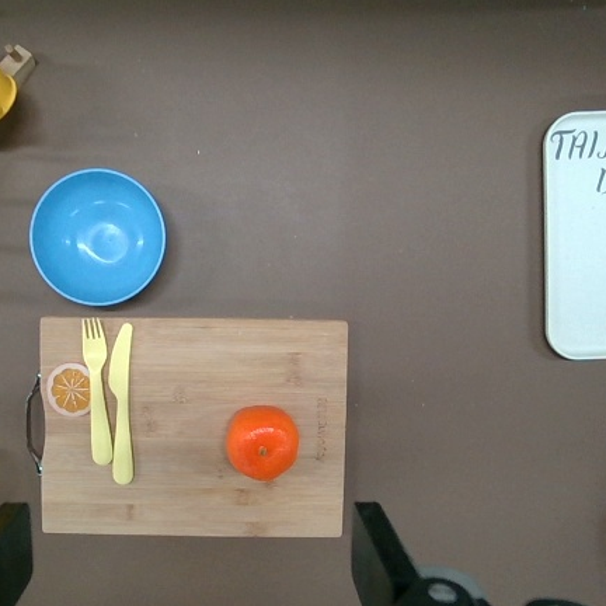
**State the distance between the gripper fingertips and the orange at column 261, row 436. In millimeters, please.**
371

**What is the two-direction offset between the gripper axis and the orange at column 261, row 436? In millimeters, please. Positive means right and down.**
43, 93

